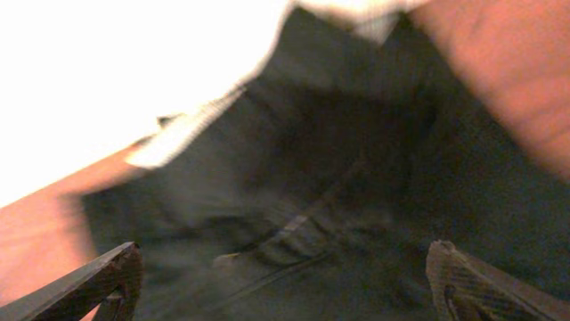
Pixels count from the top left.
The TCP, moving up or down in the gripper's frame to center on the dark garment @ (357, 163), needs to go 3.4 centimetres down.
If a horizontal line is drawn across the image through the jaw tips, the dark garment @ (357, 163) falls above it.
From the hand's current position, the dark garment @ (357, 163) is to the right.
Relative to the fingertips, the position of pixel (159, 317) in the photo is lower.
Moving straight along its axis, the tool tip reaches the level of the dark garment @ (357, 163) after 15.0 centimetres.
